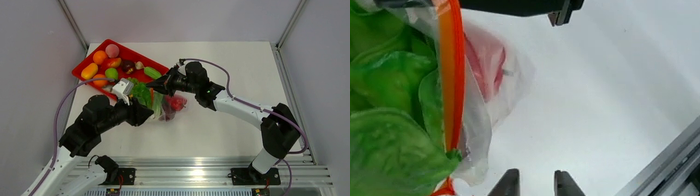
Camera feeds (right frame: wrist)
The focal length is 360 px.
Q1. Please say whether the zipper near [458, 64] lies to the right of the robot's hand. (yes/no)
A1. no

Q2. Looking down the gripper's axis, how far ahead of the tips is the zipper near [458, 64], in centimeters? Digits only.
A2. 4.4

